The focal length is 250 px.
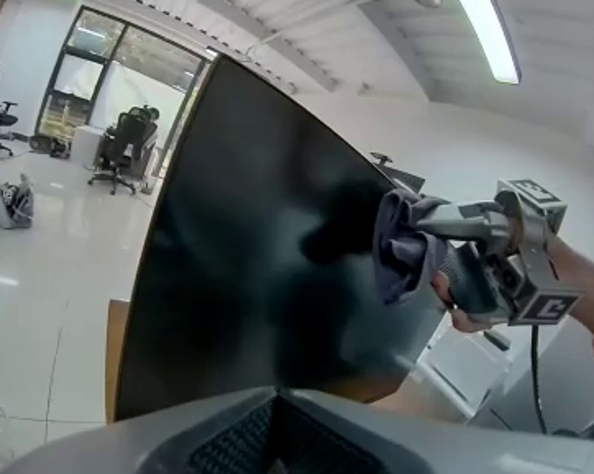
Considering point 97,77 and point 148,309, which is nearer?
point 148,309

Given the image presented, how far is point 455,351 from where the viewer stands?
873 millimetres

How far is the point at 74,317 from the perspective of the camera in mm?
942

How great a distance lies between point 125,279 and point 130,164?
1989 mm

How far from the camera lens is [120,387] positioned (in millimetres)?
122

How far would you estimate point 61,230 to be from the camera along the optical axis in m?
1.485

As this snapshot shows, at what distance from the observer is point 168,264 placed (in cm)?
12.5

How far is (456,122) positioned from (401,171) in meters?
0.880

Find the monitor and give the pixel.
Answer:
[251,233]

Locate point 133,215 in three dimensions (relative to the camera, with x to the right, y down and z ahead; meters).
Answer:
(-1.782, -0.278, 2.413)

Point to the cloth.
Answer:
(399, 240)

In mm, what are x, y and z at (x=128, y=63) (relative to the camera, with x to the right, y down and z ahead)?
(-2813, -3171, 3401)

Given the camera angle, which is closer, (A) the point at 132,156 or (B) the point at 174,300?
(B) the point at 174,300

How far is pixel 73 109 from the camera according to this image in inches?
124.73

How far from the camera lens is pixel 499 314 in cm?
20.4

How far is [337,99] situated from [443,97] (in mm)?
1684

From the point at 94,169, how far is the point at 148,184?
84.1 centimetres

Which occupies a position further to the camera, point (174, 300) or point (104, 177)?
point (104, 177)

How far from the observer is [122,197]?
107.01 inches
